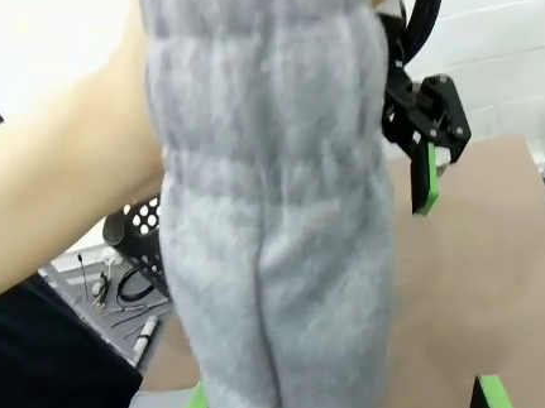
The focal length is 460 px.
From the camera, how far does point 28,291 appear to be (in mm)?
559

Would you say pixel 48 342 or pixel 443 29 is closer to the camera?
pixel 48 342

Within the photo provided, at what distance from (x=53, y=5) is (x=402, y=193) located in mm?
1750

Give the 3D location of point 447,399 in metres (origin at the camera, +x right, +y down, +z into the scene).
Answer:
(0.176, 0.193, 0.405)

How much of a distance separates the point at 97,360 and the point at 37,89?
179.6 cm

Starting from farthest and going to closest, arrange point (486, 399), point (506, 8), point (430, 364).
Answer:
point (506, 8) > point (430, 364) > point (486, 399)

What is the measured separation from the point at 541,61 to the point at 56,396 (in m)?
1.81

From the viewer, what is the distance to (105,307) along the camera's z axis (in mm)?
2324

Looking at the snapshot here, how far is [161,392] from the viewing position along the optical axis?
56.5 cm

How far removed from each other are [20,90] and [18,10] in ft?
1.37

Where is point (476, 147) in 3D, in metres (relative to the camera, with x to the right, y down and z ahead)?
(0.344, -0.101, 0.720)

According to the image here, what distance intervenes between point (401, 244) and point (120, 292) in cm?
208.8

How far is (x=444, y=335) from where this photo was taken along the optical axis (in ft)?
1.54

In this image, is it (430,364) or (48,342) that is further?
(48,342)

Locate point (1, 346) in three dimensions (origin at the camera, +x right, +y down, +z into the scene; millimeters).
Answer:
(-335, 170, 475)

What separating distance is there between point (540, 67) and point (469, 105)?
33.3 centimetres

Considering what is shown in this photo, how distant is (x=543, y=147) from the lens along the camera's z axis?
168.3 centimetres

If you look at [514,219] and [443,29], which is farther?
[443,29]

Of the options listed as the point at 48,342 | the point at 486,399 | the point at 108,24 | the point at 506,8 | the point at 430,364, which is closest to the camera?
the point at 486,399

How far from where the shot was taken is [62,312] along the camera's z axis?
60.4 centimetres

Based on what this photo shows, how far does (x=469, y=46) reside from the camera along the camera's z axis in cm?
152.4

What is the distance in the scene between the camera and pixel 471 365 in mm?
424

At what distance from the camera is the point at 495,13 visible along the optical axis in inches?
56.18
